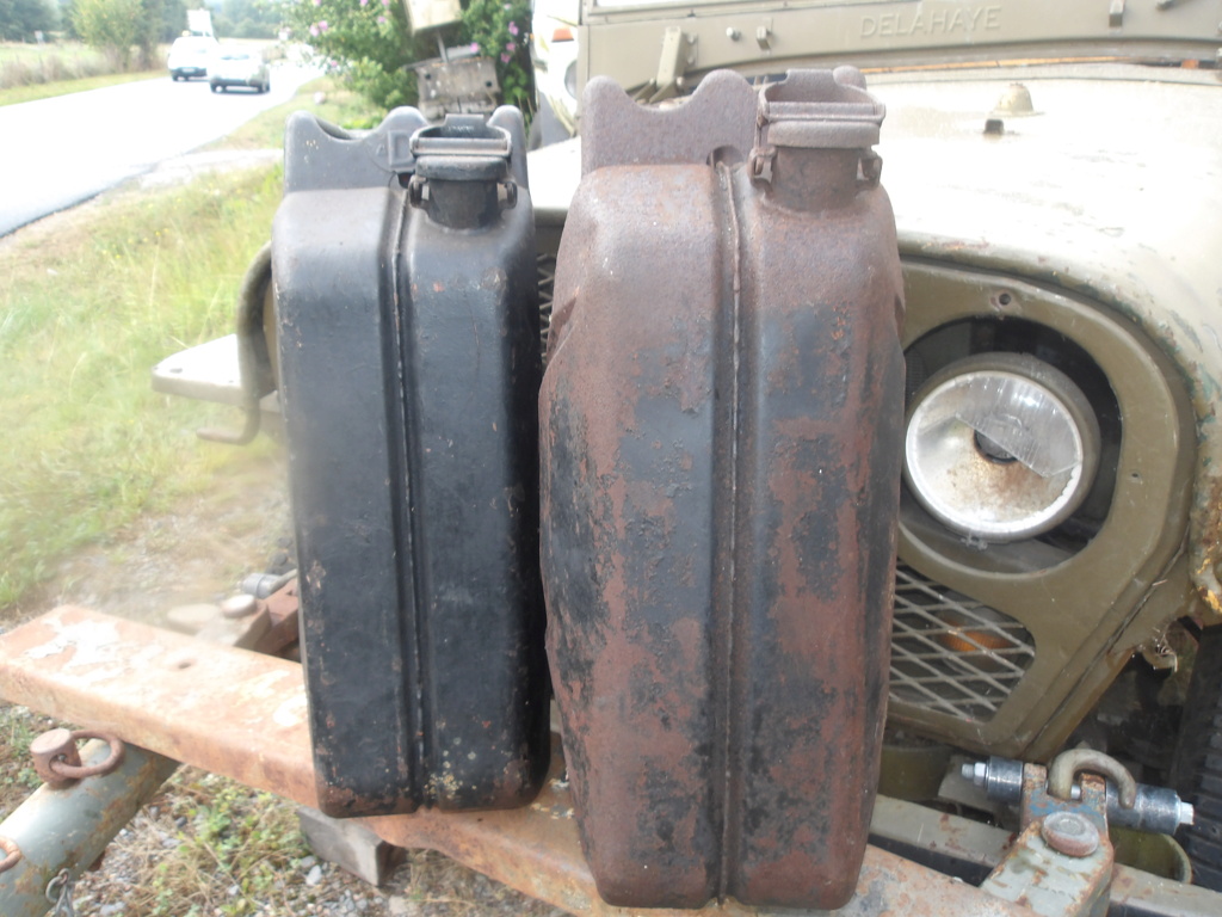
Query: Let me know the depth of point (918,758).
Result: approximately 1.54 meters
Query: How much is the distance from the cracked headlight lens at (1000,447) to the jerrycan cap at (819,111)?
Result: approximately 0.34 meters
Query: How far away does the cracked headlight lens at (1000,447) sit from the point where this was shot?
Result: approximately 1.32 meters
Query: How far from point (918,758) is point (933,549)?
Result: approximately 0.25 meters
Query: Compute the depth of the jerrycan cap at (819,111) in camera coordinates.
Result: approximately 1.12 meters
Query: Find which of point (597,678) and point (933,549) lies farther from the camera.
Result: point (933,549)
